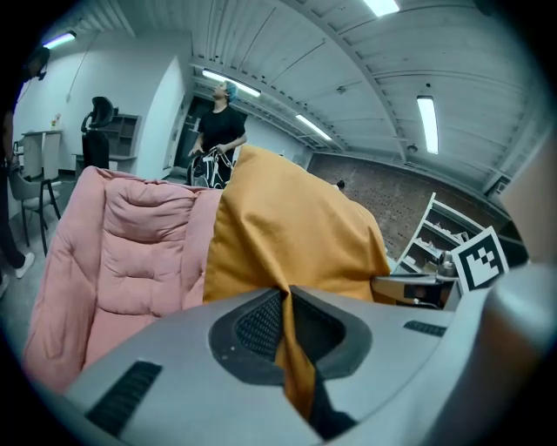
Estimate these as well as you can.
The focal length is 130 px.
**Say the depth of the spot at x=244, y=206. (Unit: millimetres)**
109mm.

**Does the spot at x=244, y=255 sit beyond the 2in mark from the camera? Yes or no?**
Yes.

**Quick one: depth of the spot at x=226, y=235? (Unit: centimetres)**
10.9cm.

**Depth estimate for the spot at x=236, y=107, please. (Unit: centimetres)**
304.8cm.

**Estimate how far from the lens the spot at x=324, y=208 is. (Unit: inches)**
5.5in.

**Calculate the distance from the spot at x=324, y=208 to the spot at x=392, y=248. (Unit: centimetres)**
359.6cm.

